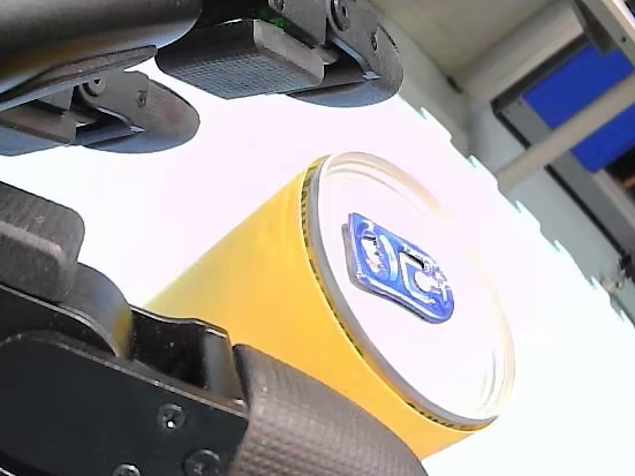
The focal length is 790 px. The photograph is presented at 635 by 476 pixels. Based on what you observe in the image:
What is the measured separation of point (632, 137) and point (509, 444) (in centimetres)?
249.8

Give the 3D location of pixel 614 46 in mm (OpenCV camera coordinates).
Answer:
(742, -482, 1727)

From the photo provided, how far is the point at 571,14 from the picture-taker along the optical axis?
230.4 centimetres

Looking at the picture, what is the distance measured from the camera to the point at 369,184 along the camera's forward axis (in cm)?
13.3

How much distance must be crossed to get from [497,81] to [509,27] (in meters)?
0.21

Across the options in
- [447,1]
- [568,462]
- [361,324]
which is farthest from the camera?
[447,1]

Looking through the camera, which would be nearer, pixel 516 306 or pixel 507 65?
pixel 516 306

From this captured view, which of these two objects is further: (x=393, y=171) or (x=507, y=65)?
(x=507, y=65)

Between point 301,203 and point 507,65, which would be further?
point 507,65

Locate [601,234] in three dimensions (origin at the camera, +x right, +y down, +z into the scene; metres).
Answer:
(1.122, -0.026, 2.882)

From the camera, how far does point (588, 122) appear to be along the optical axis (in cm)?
173.0

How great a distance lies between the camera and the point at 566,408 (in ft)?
1.65

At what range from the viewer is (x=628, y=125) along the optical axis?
8.505 ft

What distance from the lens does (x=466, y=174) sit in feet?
1.88

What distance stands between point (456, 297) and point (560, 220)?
2.57 meters

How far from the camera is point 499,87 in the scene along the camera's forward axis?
2525 mm

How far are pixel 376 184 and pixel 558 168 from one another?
9.175 ft

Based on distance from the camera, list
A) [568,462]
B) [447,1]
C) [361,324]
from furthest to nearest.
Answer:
[447,1], [568,462], [361,324]

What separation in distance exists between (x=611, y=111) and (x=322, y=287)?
1765 millimetres

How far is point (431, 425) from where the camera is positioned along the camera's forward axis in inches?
4.46

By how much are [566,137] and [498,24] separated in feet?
2.47

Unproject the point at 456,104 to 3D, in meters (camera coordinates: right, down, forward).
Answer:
(0.446, -0.428, 2.420)

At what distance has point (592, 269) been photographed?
2567 mm
